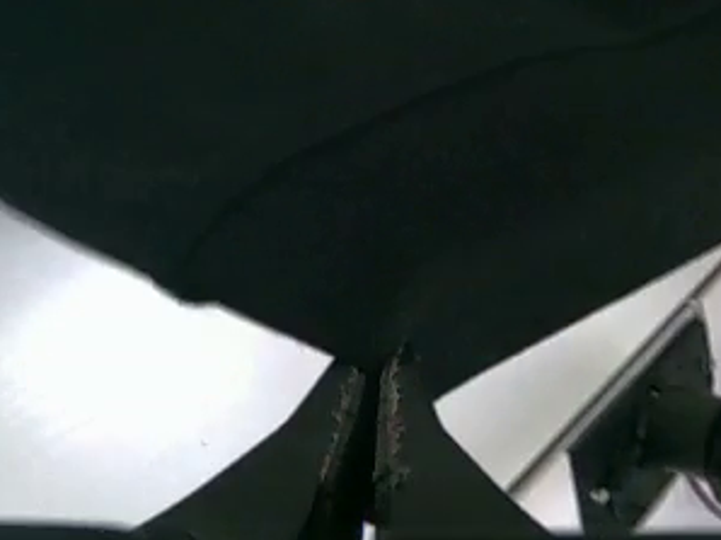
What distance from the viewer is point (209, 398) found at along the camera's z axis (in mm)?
433

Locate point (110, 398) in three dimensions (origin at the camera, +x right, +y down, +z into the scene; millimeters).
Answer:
(-103, 53, 398)

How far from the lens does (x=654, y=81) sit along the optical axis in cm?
22.7

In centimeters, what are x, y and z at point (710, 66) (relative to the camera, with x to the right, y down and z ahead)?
(8.8, -5.1, 23.4)

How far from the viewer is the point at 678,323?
73.5 cm

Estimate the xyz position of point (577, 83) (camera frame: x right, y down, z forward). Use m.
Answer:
(0.051, -0.044, 0.219)

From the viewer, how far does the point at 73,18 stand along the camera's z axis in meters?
0.260

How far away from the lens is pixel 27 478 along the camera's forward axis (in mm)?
378

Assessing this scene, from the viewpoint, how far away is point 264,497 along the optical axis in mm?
86

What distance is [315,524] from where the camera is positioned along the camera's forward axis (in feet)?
0.267

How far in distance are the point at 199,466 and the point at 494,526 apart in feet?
1.219

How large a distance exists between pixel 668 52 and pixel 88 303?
0.250m

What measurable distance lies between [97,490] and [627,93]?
0.280 meters

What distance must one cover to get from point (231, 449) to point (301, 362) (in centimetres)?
5.4

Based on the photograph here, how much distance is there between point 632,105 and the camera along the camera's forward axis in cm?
22.3

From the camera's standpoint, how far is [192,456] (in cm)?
43.1
